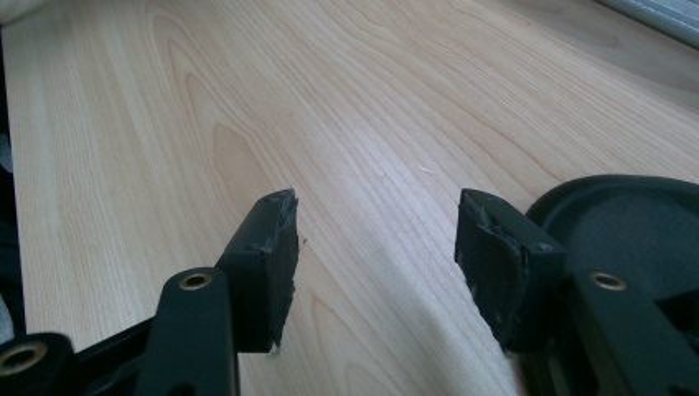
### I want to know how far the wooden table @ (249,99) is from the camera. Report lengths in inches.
Its depth is about 9.0 in.

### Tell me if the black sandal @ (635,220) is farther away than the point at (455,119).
nope

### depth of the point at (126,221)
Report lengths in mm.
It's 196 mm away.

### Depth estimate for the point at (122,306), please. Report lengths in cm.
17.1 cm or so.

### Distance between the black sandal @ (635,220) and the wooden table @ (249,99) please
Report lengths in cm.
My estimate is 20.8 cm.

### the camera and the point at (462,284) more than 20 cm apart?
nope

